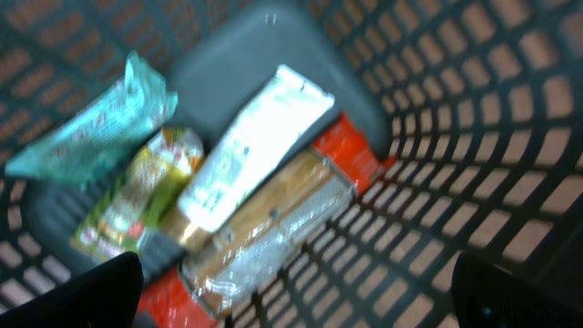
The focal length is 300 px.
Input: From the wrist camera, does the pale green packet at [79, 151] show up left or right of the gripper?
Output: I'd say left.
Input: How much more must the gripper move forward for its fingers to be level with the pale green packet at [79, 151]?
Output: 0.151 m forward.
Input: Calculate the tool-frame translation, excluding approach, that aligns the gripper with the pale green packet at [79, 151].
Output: It's 0.176 m left and 0.025 m down in the gripper's frame.
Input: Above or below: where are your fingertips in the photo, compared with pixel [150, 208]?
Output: In the photo, the fingertips are below pixel [150, 208].
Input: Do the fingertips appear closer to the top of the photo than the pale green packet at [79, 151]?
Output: No.
